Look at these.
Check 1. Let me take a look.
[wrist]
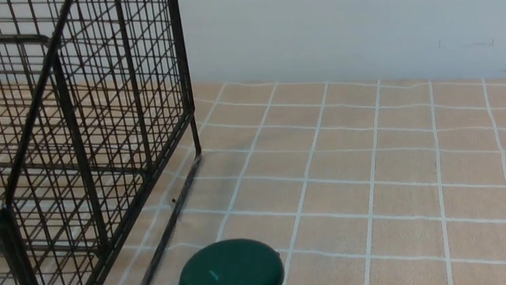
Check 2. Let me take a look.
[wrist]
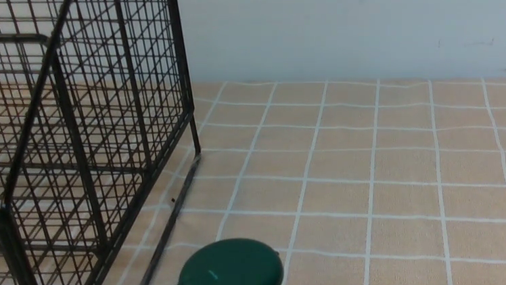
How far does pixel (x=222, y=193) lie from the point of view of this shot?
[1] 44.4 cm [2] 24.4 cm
1
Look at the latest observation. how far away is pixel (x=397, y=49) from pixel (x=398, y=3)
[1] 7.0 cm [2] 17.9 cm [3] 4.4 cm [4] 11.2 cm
3
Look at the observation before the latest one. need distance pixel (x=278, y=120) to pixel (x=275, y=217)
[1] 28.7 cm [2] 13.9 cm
2
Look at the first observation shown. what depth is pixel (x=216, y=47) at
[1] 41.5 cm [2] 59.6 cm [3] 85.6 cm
2
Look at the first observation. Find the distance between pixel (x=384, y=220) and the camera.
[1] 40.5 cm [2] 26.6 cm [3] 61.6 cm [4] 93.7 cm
1
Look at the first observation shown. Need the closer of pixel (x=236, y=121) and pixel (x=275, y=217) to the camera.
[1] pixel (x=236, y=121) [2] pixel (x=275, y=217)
2
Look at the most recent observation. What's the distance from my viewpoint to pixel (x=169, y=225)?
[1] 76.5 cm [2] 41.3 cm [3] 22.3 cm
2
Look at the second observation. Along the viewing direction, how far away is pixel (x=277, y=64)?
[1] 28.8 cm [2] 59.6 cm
2
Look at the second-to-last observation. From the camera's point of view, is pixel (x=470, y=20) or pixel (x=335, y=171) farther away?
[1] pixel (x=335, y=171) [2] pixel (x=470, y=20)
2
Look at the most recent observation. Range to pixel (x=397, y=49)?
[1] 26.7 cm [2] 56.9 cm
2
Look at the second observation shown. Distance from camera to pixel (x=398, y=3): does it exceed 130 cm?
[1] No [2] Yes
1
